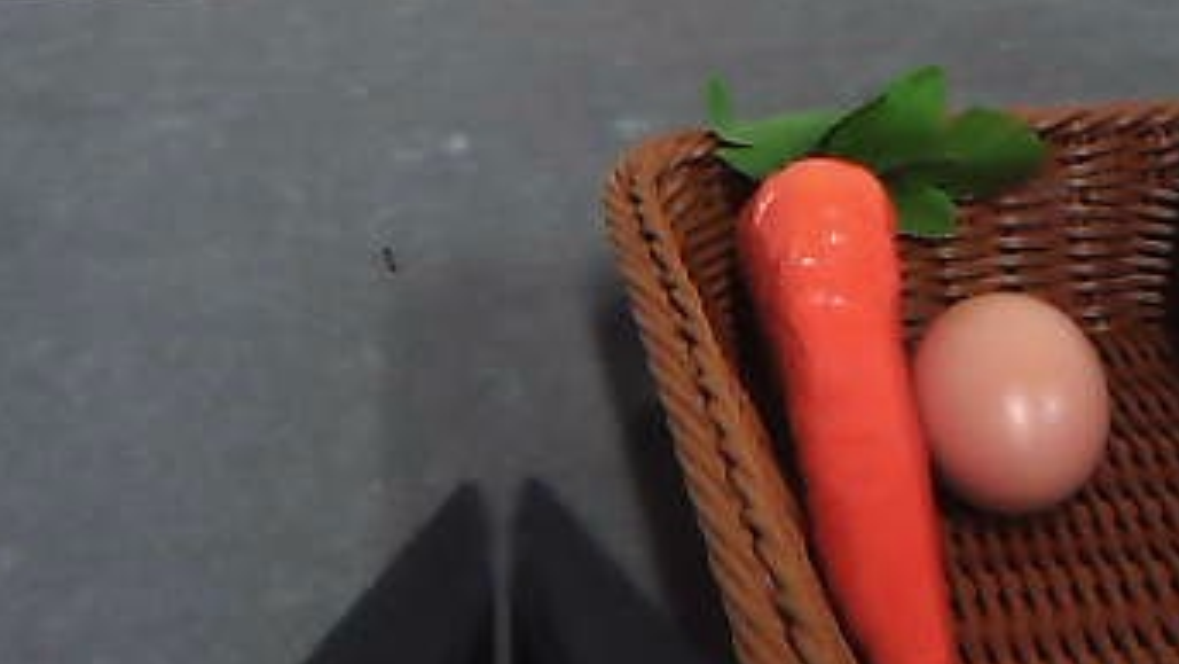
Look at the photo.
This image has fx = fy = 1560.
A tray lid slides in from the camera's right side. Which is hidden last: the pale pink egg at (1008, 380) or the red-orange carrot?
the red-orange carrot
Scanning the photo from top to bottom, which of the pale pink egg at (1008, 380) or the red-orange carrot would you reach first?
the red-orange carrot
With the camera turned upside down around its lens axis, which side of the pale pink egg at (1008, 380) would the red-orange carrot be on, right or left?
right
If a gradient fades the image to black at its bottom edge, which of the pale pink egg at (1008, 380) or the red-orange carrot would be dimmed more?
the pale pink egg
